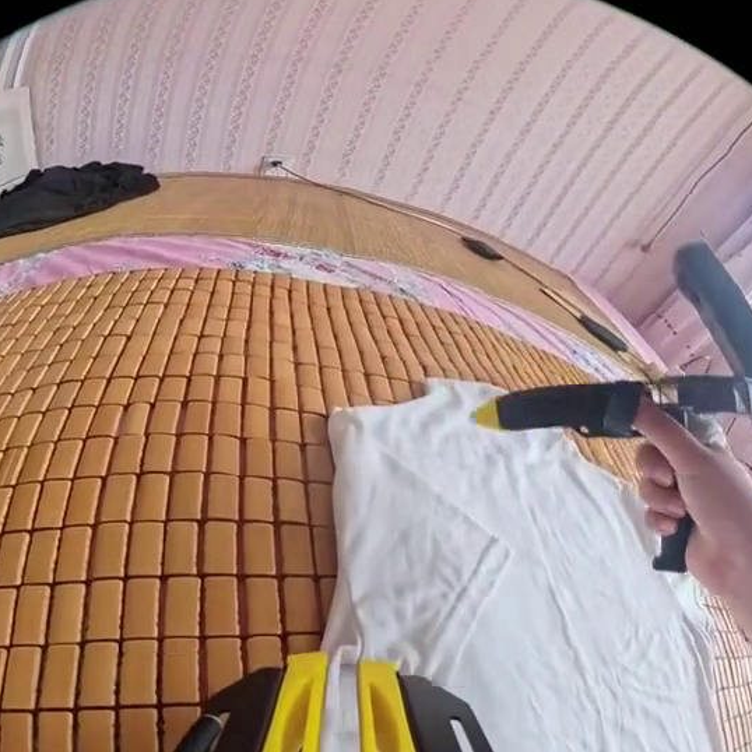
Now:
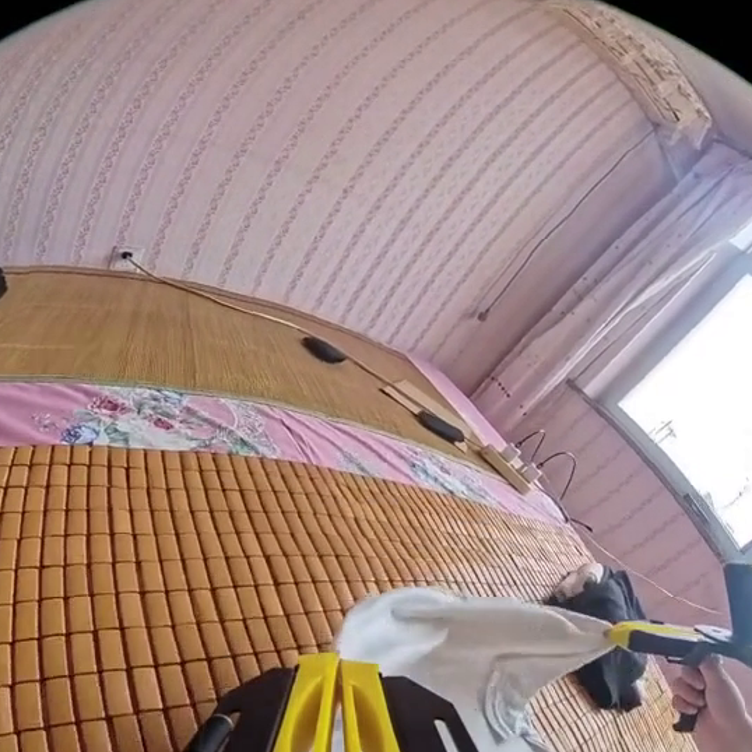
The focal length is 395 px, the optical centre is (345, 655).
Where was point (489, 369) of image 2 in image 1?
[655, 305]
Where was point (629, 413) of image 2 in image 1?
out of view
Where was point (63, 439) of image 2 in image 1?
[229, 267]
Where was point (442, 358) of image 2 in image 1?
[606, 285]
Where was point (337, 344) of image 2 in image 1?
[497, 248]
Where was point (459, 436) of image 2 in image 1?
[621, 347]
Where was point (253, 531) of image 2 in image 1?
[410, 347]
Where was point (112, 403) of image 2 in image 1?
[275, 252]
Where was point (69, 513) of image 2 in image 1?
[232, 308]
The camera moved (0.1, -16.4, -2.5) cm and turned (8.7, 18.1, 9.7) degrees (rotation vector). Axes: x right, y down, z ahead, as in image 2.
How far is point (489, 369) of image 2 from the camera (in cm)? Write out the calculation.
Match in image 1: (655, 305)
Lens distortion: too large to triangulate
Estimated depth ≈ 185.1 cm
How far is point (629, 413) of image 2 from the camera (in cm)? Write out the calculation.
Match in image 1: out of view, so can't triangulate
Estimated depth ≈ 158.9 cm
